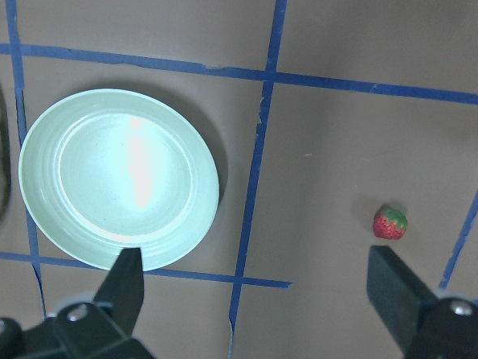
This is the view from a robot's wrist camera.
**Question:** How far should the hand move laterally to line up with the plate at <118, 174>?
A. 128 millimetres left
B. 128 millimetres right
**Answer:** A. 128 millimetres left

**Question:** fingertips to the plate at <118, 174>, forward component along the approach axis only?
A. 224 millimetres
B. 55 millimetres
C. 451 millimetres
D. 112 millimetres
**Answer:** A. 224 millimetres

